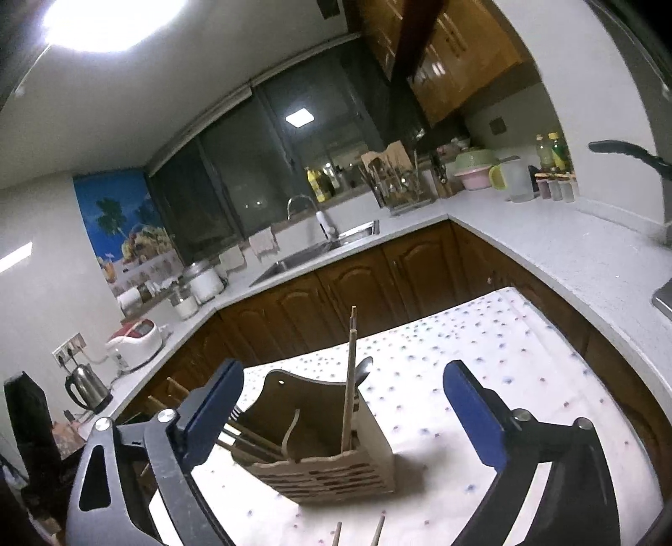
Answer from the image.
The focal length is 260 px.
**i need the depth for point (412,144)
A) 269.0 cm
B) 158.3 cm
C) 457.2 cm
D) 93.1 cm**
B) 158.3 cm

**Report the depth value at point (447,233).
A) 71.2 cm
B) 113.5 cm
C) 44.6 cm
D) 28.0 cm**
B) 113.5 cm

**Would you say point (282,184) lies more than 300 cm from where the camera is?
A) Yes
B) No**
B) No

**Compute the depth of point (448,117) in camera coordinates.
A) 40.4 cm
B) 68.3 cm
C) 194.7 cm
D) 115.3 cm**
D) 115.3 cm

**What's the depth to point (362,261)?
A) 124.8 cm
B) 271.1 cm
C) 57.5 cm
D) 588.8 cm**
A) 124.8 cm

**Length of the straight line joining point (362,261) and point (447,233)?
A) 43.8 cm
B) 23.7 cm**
A) 43.8 cm

